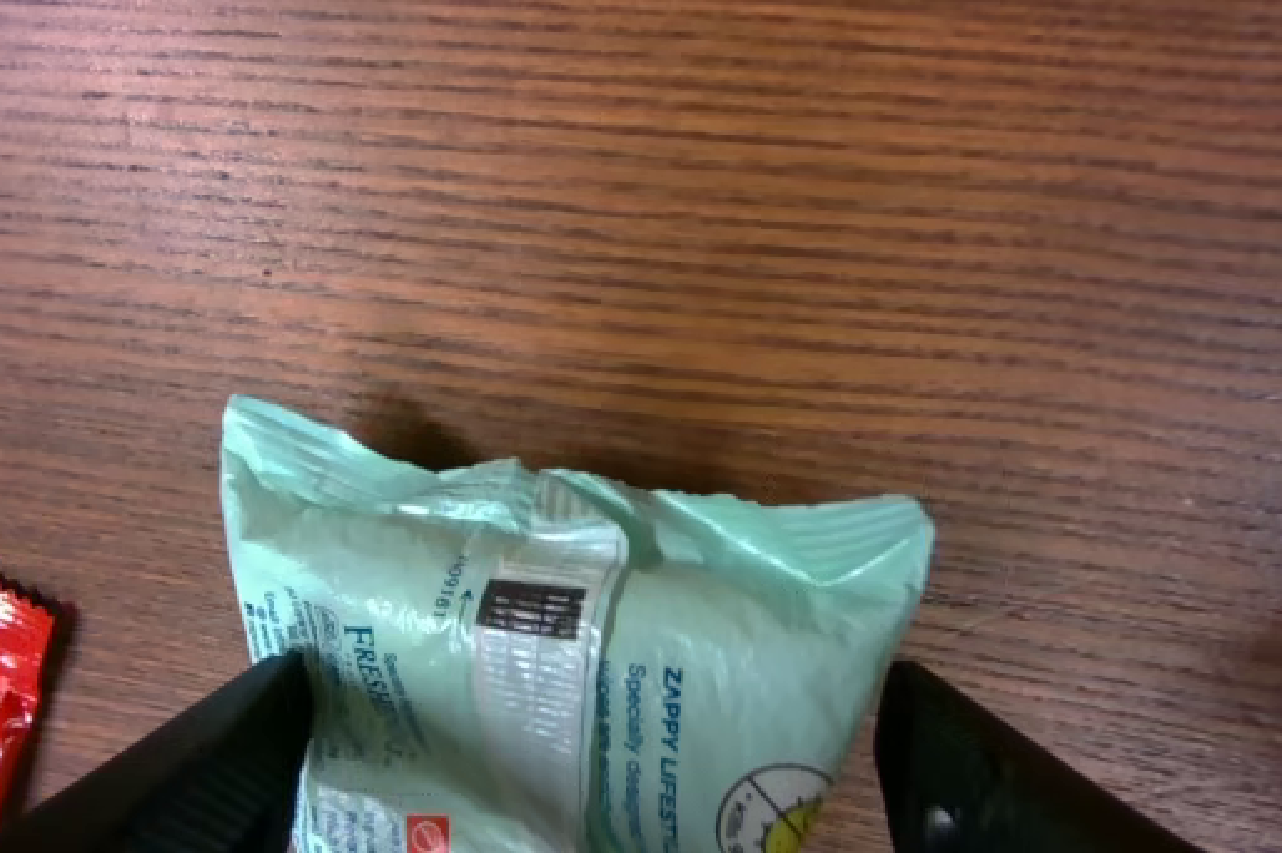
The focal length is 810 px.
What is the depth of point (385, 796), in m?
0.089
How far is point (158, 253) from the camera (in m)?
0.114
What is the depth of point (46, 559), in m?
0.125
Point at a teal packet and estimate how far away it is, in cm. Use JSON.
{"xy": [597, 644], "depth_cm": 7.8}
